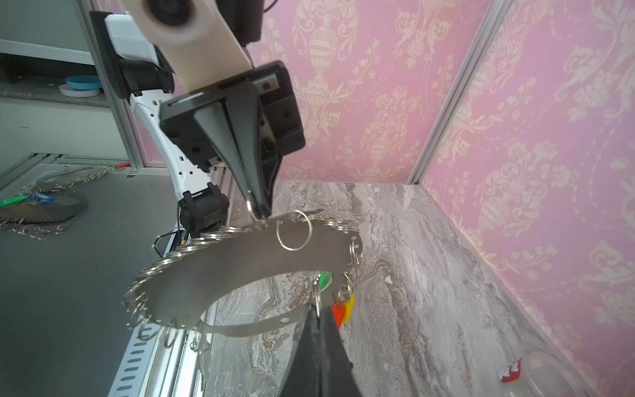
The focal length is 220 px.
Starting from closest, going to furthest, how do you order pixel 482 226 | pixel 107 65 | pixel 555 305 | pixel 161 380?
pixel 161 380 < pixel 107 65 < pixel 555 305 < pixel 482 226

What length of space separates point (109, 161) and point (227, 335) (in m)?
0.67

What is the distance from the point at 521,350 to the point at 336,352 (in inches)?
25.42

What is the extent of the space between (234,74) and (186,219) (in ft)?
1.19

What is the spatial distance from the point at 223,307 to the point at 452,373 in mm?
454

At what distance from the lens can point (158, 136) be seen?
41.5cm

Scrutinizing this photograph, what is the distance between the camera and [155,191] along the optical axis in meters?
0.64

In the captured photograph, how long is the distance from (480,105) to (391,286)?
60.2 centimetres

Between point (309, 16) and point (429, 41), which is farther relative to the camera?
point (429, 41)

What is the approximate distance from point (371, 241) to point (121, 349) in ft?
1.83

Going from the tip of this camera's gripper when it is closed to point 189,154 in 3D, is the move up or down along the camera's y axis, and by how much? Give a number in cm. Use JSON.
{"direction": "up", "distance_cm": 8.0}

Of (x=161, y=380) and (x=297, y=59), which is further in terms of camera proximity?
(x=297, y=59)

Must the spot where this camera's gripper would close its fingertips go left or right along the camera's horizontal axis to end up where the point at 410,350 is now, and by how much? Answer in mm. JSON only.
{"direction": "right", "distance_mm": 180}

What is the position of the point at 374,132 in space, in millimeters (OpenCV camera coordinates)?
(203, -209, 820)

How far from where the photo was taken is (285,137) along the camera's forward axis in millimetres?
198

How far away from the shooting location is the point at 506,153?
24.63 inches

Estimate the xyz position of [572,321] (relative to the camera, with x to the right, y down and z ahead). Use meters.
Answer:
(0.551, 0.261, 0.485)

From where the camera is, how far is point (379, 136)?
0.83m

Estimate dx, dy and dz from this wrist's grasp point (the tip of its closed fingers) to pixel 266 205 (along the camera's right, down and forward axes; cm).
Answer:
(-3.2, -4.4, 4.3)

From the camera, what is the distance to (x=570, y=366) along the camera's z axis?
476 millimetres

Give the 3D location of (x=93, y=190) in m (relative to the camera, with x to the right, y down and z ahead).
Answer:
(-0.610, -0.007, 0.601)

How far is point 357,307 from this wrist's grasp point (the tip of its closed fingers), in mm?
439

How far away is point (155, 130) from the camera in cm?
41.3

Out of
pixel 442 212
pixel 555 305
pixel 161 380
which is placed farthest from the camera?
pixel 442 212

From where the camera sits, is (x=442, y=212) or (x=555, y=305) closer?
(x=555, y=305)

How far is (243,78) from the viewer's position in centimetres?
17.0

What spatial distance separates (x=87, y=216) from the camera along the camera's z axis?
538mm
